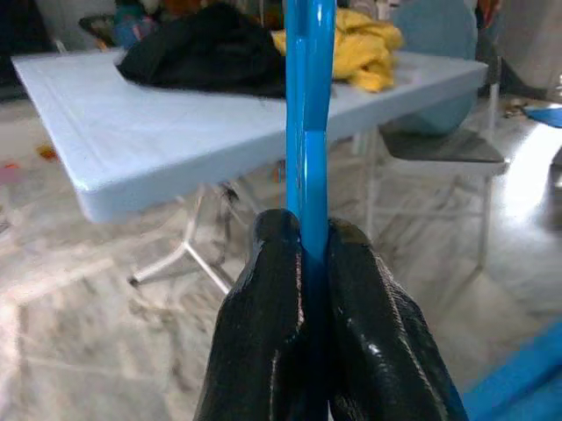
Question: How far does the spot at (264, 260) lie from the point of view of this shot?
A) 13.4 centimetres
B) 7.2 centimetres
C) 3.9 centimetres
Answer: B

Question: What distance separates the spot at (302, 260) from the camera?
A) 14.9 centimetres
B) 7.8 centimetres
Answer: B

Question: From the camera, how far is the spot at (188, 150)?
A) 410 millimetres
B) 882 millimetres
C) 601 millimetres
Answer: A

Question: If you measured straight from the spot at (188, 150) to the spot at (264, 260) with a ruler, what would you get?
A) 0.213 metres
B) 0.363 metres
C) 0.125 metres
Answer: B

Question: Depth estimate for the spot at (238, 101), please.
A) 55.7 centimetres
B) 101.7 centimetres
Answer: A

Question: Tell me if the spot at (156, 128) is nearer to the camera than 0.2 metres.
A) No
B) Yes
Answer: A

